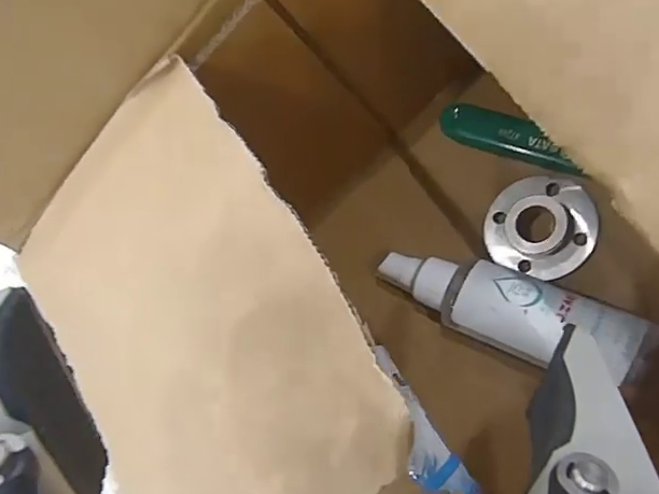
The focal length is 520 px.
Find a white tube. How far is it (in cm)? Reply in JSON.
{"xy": [496, 297], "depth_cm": 26.1}
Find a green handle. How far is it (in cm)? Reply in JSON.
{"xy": [514, 138], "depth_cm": 27.8}
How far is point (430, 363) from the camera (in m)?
0.296
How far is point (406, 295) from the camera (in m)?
0.304
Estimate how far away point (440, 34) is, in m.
0.266
